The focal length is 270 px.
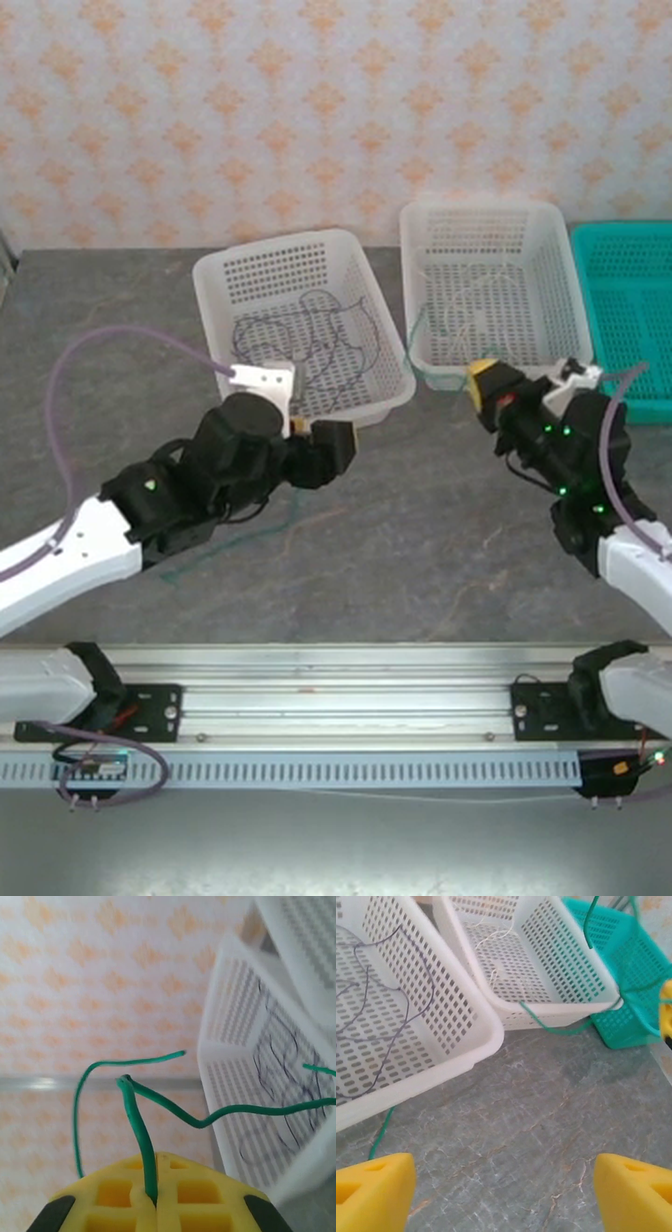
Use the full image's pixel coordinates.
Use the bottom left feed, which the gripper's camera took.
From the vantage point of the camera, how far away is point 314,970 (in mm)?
229

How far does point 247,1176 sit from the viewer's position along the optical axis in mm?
384

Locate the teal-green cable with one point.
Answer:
[141,1127]

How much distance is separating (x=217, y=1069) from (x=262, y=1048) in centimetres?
9.2

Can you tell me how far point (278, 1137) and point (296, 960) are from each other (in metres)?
0.28

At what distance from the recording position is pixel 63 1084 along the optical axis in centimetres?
90.7

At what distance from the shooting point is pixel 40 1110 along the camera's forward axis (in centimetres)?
86.6

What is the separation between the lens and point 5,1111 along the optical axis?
0.85m

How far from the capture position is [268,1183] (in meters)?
0.37

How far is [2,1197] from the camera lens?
2.386 feet

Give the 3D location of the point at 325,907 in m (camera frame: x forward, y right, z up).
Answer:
(0.272, 0.155, 0.155)

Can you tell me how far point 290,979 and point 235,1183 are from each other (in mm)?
251

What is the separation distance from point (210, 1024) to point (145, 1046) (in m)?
0.30

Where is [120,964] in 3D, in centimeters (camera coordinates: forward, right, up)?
(54.5, -9.5, 19.9)

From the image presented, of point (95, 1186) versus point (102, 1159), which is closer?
point (95, 1186)

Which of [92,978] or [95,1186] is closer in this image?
[95,1186]

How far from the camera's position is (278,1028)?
1.470 ft

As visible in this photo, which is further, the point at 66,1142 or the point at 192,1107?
the point at 192,1107
